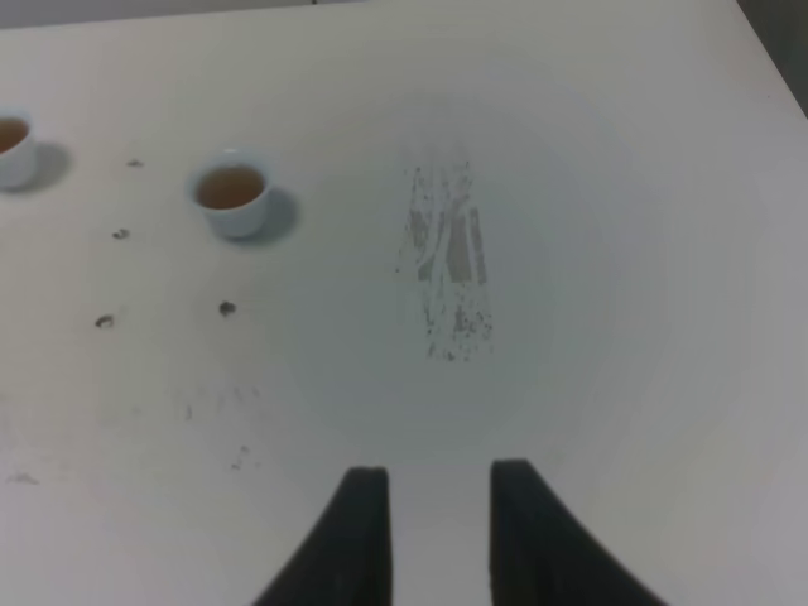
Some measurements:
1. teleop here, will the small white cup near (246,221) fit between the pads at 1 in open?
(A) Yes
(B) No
B
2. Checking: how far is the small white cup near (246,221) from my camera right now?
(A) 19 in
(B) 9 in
A
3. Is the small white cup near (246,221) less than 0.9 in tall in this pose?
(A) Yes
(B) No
B
